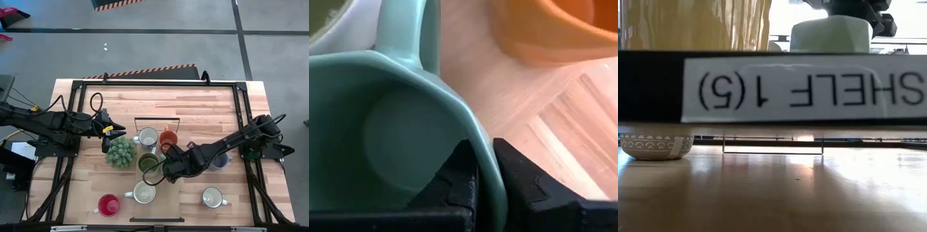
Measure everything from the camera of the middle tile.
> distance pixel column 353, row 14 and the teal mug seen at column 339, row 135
5 centimeters
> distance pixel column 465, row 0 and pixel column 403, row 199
13 centimeters
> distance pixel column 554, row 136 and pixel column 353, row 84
18 centimeters
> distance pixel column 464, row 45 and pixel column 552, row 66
6 centimeters
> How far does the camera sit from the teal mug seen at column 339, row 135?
12 centimeters
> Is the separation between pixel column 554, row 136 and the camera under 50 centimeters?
yes
